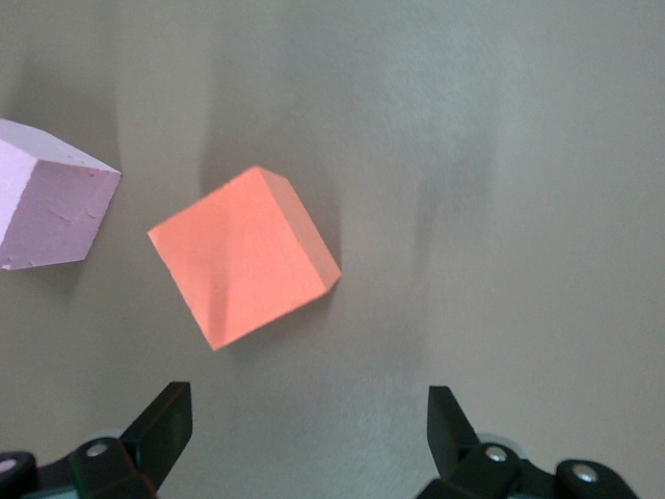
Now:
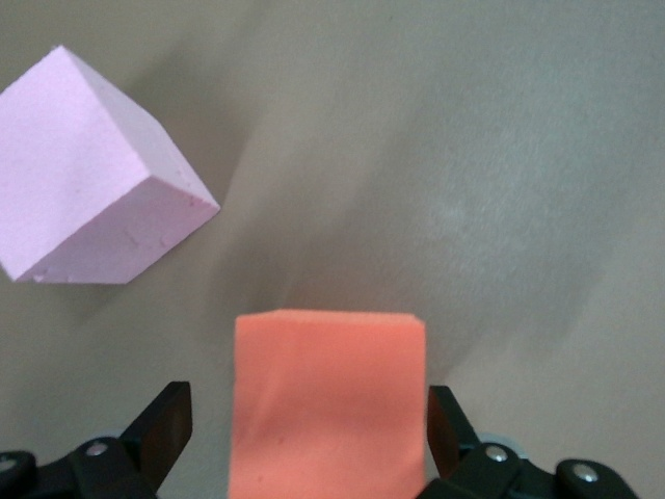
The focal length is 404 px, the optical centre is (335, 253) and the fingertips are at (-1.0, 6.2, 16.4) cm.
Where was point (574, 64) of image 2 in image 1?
out of view
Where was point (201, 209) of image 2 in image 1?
[103, 177]
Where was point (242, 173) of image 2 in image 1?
[124, 139]
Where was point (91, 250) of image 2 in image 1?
[34, 234]
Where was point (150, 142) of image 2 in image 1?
[35, 142]
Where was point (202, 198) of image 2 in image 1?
[98, 168]
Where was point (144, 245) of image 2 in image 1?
[76, 221]
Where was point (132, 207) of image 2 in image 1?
[42, 190]
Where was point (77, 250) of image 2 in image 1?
[22, 237]
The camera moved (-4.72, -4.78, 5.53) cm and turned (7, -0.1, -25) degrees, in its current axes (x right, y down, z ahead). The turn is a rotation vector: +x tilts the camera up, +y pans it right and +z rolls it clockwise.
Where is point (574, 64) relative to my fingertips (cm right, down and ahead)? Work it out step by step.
Same point in image 1: out of view, so can't triangulate
Depth by eye ≈ 18.1 cm
Right of the camera ≈ 10.8 cm
Down from the camera ≈ -8.6 cm
Offset = (right, down, depth) - fingertips = (10.8, -8.6, 18.1) - (-1.0, 6.2, 16.4) = (11.8, -14.8, 1.7) cm
If I closed now, would that point be between the fingertips? no
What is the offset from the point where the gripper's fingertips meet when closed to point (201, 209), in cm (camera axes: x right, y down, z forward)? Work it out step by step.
Same point in image 1: (103, 177)
Lens distortion: small
Without the rotation = (103, 177) rotated by (-7, 0.1, 25) degrees = (152, 138)
Parallax in y = 138 - 209 = -71 px
Pixels from centre = 138 - 253 = -115 px
Depth = (focal length · move down - pixels from centre · move ahead) / parallax = (404 · (-4.78) - (-115) · 5.53) / (-71) = (-1931.12 - (-635.95)) / (-71) = -1295.17 / (-71) = 18.2 cm
Right of the camera = (x - centre x) · depth / focal length = (201 - 335) · 18.2 / 404 = -6.0 cm
Down from the camera = (y - centre y) · depth / focal length = (209 - 253) · 18.2 / 404 = -2.0 cm
Offset = (right, down, depth) - fingertips = (-6.0, -2.0, 18.2) - (-1.0, 6.2, 16.4) = (-5.0, -8.2, 1.8) cm
If I closed now, would that point be between the fingertips? no
